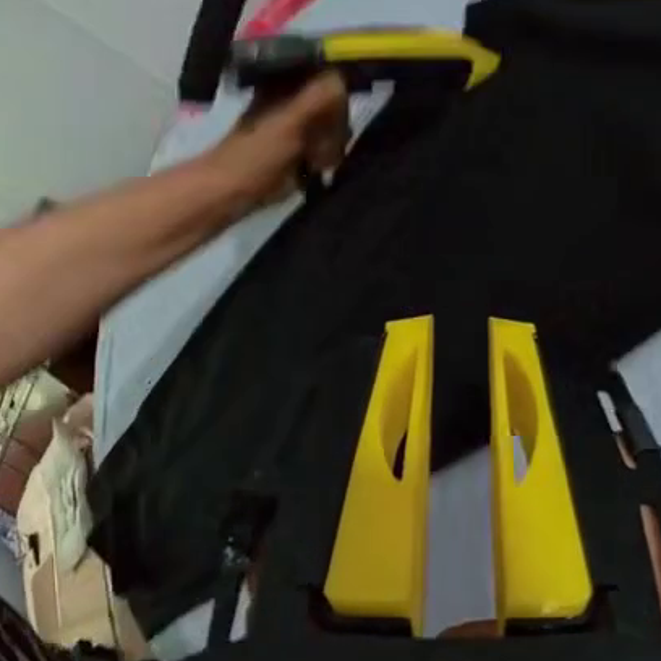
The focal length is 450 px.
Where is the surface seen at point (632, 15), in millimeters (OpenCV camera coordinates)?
(278, -328, 315)

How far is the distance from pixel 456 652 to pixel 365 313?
1.371 feet

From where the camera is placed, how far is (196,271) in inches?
30.97

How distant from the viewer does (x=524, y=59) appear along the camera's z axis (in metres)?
0.402

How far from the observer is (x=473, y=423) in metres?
0.341

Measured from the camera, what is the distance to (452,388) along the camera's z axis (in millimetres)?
362

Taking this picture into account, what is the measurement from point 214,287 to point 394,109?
0.383 m

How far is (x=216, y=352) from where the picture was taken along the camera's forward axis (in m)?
0.640

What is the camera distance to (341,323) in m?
0.479

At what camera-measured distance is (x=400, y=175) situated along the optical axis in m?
0.483

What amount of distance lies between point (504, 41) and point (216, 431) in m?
0.582

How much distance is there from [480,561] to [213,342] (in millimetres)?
478

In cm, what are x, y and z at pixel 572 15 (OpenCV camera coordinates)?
(23.0, -34.0, 35.8)

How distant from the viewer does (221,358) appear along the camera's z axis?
626mm

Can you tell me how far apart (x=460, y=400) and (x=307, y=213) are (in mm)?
348

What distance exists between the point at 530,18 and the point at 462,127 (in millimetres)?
154

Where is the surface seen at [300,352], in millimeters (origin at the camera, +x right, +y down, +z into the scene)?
(-34, 24, 511)

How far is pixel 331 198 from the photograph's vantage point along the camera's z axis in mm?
564
